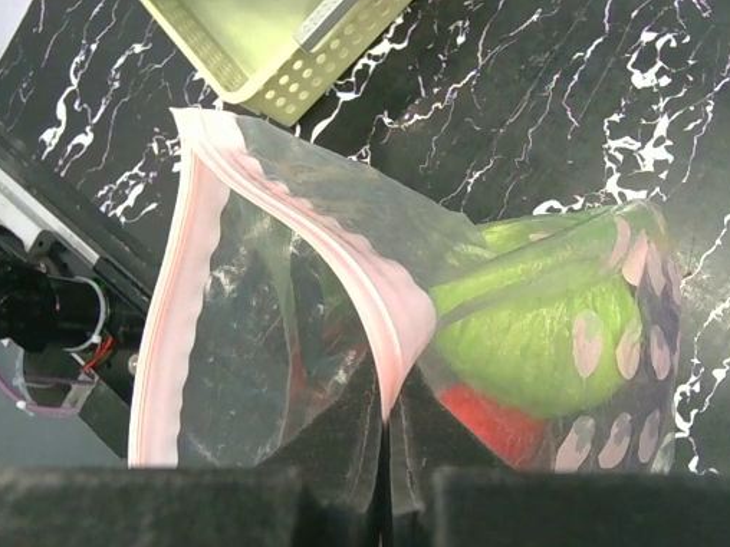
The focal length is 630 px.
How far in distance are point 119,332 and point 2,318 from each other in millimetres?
109

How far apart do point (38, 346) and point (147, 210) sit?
0.145 meters

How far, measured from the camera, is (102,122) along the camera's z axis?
1.959 feet

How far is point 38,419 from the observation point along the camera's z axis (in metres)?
0.586

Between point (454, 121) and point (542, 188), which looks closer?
point (542, 188)

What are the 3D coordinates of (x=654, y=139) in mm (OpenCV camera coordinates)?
(191, -88, 402)

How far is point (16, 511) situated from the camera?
0.111 feet

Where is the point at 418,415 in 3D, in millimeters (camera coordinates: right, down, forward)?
(9, 23, 101)

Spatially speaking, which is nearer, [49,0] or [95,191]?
[95,191]

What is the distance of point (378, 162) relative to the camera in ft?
1.568

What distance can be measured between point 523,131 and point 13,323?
39.3 centimetres

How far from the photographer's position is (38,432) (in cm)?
58.4

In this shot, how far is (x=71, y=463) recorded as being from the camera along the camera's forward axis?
0.564 meters

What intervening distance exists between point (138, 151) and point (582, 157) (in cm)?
38.7

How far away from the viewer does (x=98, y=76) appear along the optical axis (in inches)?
23.87

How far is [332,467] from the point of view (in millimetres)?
81

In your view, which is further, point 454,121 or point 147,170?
point 147,170

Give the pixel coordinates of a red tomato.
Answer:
(495,425)
